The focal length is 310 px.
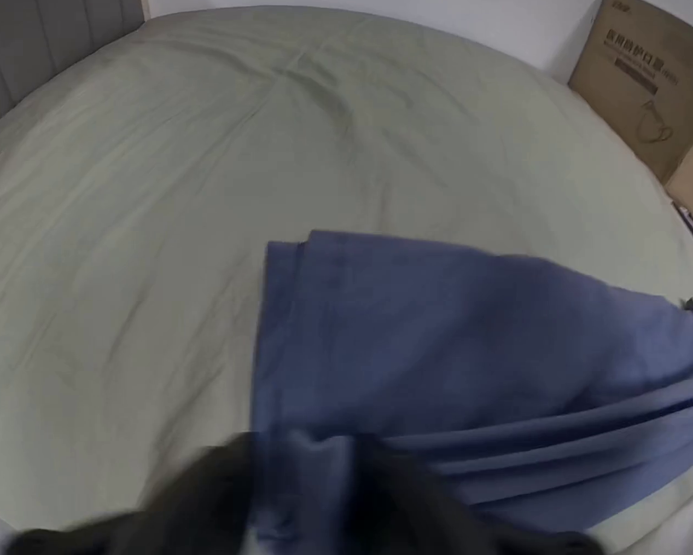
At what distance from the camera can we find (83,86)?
30.0cm

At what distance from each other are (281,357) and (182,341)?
51 millimetres

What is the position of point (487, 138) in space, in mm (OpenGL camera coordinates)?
(161, 156, -309)

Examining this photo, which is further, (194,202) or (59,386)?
(194,202)

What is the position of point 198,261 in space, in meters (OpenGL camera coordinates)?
(-0.081, 0.010, -0.158)

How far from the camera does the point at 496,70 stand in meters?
0.562

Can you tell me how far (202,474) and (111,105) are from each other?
15.55 inches

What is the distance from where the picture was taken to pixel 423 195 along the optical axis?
0.222 meters

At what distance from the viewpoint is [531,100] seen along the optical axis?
1.556 ft

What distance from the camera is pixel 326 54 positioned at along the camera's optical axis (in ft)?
1.284

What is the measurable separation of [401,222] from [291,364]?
0.121 meters

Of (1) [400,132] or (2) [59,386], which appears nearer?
(2) [59,386]

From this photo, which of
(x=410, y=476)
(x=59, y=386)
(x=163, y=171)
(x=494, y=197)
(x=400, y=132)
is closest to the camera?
(x=410, y=476)

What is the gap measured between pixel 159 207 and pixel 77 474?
6.48 inches

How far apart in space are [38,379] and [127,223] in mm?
112

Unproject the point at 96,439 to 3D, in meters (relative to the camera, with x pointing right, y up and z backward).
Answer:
(-0.111, -0.072, -0.095)

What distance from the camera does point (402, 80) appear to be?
0.364 m

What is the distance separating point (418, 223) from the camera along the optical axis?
20.3 cm

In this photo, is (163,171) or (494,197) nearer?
(163,171)

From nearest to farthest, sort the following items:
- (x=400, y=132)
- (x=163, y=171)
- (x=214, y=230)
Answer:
1. (x=214, y=230)
2. (x=163, y=171)
3. (x=400, y=132)

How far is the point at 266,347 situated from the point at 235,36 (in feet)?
1.884

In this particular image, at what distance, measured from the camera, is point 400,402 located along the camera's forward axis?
0.122 meters

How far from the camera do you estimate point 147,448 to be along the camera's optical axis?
10.0 cm
